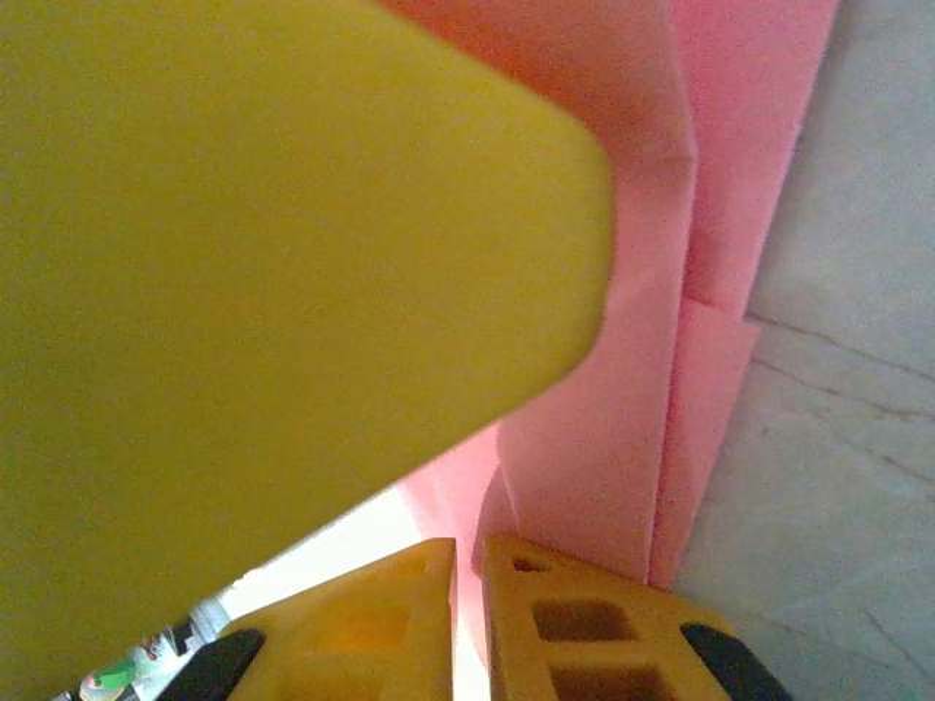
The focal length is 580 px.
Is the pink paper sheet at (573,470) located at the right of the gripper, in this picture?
Yes
